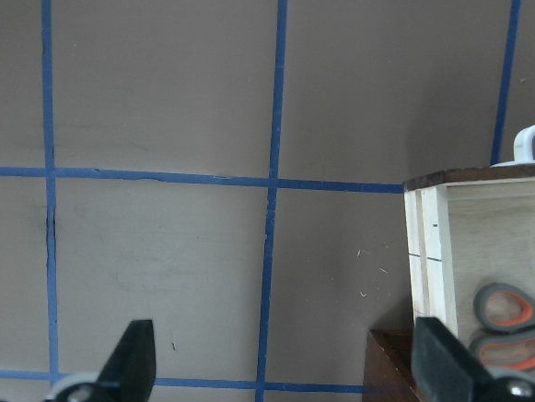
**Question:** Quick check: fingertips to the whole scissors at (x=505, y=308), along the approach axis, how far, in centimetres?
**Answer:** 20.1 cm

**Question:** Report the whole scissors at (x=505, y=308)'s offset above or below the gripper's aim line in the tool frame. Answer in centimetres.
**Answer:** 8.1 cm down

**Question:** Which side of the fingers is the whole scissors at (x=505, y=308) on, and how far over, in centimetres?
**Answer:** 20.0 cm to the right

